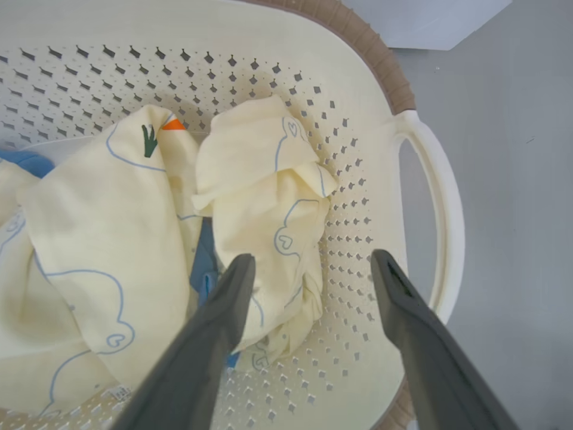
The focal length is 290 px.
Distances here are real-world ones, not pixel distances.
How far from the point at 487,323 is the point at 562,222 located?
16.5 centimetres

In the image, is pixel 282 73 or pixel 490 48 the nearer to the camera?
pixel 282 73

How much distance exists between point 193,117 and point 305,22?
0.365 feet

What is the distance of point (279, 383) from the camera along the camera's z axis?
0.188m

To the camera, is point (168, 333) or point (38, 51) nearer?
point (38, 51)

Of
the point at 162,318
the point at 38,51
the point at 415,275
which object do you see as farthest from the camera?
the point at 415,275

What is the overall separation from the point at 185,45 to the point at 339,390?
0.651 feet

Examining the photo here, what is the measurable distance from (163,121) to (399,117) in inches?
5.55

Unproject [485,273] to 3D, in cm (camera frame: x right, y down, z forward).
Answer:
(21.1, 6.3, 28.9)

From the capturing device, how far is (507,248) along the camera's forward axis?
0.972 ft

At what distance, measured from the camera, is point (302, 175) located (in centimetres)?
18.2

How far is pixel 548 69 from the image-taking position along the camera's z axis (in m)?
0.320

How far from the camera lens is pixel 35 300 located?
15.0 centimetres

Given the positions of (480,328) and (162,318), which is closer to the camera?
(162,318)

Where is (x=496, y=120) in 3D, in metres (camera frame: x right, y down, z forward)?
(0.235, -0.106, 0.299)

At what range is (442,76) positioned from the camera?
0.942 feet

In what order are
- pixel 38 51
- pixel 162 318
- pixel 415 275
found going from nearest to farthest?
pixel 38 51 → pixel 162 318 → pixel 415 275

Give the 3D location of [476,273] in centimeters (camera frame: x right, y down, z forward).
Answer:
(19.9, 6.2, 28.7)

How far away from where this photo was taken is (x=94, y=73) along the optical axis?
0.527 ft

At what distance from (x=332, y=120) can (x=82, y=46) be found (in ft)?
0.422

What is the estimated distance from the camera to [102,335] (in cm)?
16.7

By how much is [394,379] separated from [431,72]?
28.8 centimetres

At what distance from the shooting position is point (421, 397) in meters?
0.061
